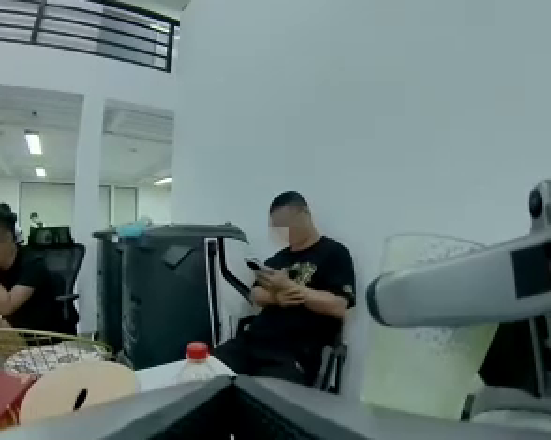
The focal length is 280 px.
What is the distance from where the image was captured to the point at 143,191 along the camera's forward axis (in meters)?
6.32

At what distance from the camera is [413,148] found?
1.14 m

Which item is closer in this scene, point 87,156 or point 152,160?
point 87,156

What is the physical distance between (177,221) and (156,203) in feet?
13.95

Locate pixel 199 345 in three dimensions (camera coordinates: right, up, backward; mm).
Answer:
(-104, -179, -366)

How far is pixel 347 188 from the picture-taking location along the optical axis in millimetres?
1352

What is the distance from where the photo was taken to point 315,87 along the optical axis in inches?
59.43

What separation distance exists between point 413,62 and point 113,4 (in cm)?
334.2

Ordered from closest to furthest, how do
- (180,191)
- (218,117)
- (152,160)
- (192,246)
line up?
(192,246)
(218,117)
(180,191)
(152,160)

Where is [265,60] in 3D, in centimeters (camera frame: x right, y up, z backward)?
(-4.4, 109.4, -181.7)

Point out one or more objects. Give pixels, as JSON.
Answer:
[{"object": "cup", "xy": [437, 339]}]

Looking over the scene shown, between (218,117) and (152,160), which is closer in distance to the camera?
(218,117)

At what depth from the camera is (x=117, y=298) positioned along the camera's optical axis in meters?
1.76

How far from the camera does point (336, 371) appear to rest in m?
1.08

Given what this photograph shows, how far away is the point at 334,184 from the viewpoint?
140.4cm

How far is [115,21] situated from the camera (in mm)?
2598

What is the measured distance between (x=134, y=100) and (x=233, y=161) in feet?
5.13

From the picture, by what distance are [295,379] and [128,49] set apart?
348.8 cm
